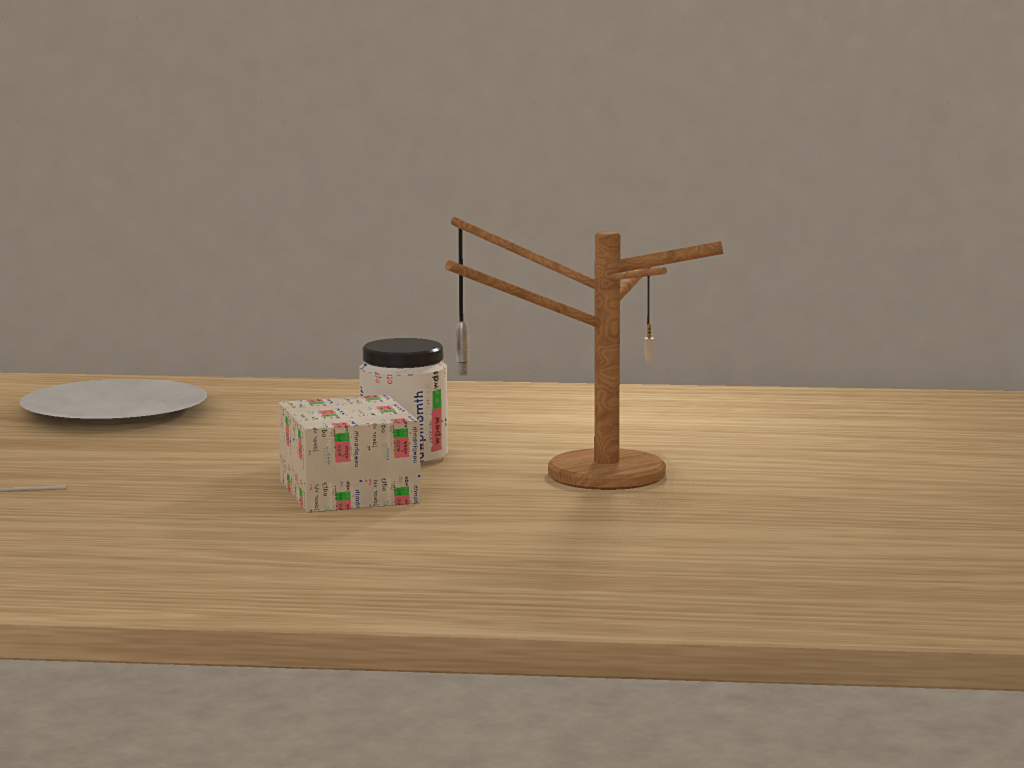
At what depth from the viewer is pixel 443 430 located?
86.99 inches

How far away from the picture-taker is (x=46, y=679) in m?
3.70

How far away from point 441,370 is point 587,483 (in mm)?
188

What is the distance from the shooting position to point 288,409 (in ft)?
6.88

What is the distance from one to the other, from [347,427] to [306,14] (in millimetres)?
3778

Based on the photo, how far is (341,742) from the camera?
3.42 m

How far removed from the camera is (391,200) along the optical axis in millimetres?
5760

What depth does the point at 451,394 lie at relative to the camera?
2510 mm

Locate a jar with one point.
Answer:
(411, 386)

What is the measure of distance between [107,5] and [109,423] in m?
3.52

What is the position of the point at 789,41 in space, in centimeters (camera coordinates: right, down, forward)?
(66.6, -82.2, 562.1)

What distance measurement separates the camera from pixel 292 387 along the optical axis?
2549 millimetres

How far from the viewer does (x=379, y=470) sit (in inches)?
80.74

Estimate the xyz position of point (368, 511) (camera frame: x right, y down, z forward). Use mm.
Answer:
(-125, 111, 2043)

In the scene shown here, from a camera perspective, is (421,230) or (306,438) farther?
(421,230)

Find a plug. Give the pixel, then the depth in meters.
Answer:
[462, 347], 2.229 meters

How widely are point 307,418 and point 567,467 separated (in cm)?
24.7

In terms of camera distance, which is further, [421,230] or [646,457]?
[421,230]
